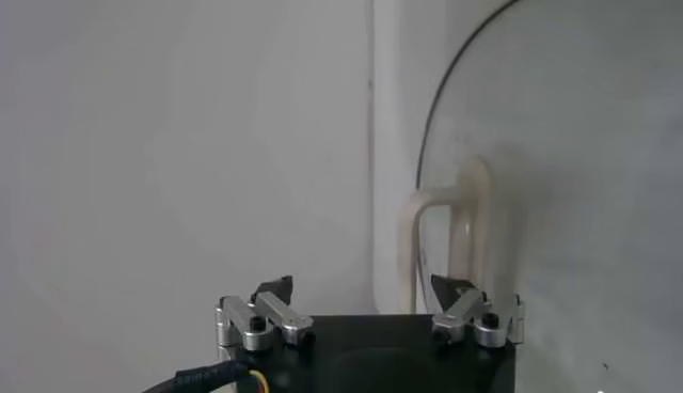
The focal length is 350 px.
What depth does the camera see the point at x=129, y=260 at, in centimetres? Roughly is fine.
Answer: 51 cm
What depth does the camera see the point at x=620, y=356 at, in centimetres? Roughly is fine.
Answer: 14 cm
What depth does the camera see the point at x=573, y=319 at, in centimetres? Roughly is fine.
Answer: 16 cm
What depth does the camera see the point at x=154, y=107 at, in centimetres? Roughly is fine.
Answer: 46 cm
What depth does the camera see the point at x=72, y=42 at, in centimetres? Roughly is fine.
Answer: 43 cm
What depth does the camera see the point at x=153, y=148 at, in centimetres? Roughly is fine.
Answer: 48 cm
